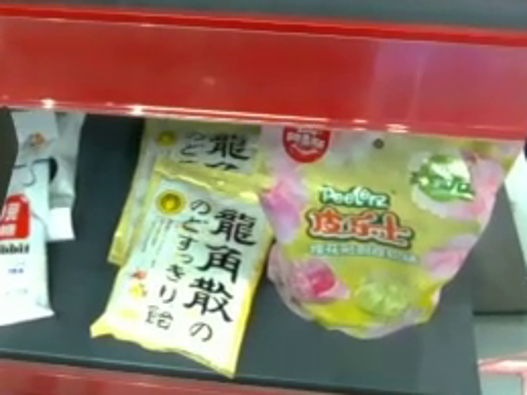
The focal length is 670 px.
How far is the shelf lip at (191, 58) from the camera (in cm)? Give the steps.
Real size ~ 3.7 cm
Edge pixels: (189, 115), (194, 17)
Apparent size = sqrt((194 - 189)**2 + (115 - 17)**2) = 98 px
Depth = focal length * real size / apparent size = 670 * 3.7 / 98 = 25.3 cm
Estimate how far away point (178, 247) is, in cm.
62.5
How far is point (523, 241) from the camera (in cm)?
112.9
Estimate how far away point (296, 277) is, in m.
0.564
